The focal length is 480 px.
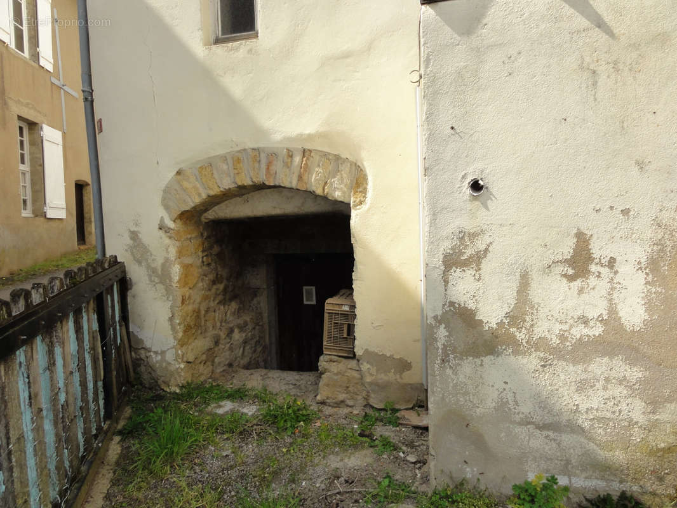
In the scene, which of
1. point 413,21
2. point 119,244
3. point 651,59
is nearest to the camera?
point 651,59

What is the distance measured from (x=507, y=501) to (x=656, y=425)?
2.57ft

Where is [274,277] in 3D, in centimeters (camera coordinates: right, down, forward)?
(-70, 26, 526)

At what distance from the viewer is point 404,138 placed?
3236 mm

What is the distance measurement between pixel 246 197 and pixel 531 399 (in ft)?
8.89

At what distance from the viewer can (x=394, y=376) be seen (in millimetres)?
3412

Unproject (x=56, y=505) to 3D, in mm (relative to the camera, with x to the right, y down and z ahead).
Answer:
(-1341, 1199, 2270)

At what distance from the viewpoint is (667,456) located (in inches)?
86.9

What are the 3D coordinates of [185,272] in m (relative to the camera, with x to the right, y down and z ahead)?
(-1.24, 0.15, 3.84)

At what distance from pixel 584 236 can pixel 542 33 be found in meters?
0.96

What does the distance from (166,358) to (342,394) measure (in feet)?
4.75

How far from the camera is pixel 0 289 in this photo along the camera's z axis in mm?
5918

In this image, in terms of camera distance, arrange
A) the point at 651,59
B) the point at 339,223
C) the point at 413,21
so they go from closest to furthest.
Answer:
the point at 651,59
the point at 413,21
the point at 339,223

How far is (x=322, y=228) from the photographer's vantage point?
4.96m

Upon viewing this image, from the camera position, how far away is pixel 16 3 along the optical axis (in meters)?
7.51

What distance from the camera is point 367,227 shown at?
3.34 m

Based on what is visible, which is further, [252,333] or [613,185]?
[252,333]

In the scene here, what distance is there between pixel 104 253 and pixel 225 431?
1.83 metres

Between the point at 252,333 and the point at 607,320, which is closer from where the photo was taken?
the point at 607,320

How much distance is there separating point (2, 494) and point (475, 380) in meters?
2.04

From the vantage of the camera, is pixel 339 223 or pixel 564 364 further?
pixel 339 223

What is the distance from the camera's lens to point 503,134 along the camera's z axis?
2250 millimetres

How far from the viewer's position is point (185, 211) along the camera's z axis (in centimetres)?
373
